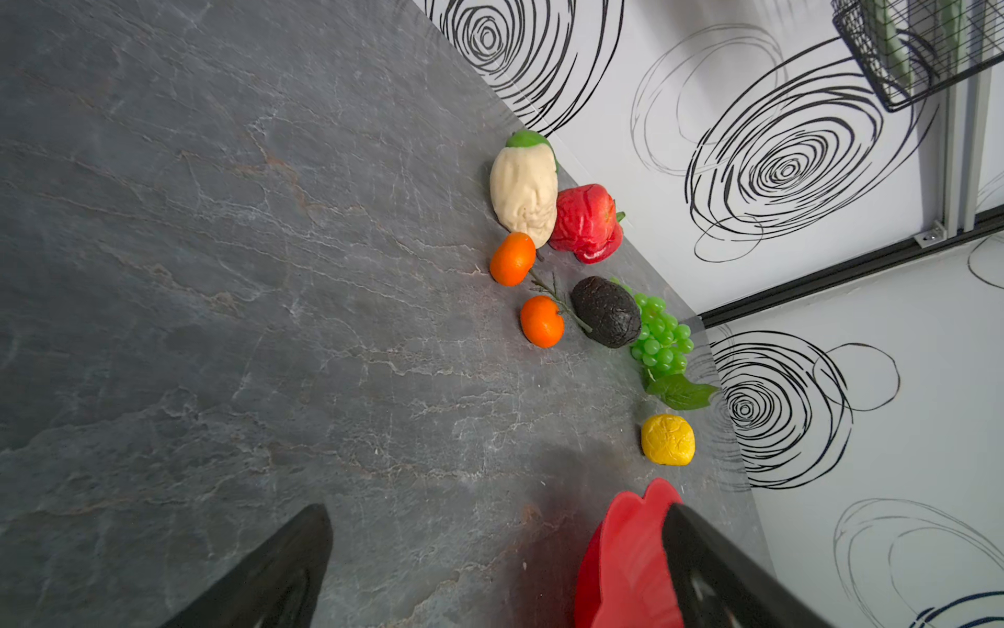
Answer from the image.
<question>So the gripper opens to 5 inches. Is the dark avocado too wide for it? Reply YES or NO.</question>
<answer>NO.</answer>
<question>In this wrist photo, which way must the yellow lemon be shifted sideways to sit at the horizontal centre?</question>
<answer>left</answer>
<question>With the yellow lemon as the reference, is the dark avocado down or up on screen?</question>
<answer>up</answer>
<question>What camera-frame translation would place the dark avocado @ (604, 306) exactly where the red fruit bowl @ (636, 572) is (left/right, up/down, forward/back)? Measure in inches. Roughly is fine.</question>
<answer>right by 0, down by 8, back by 3</answer>
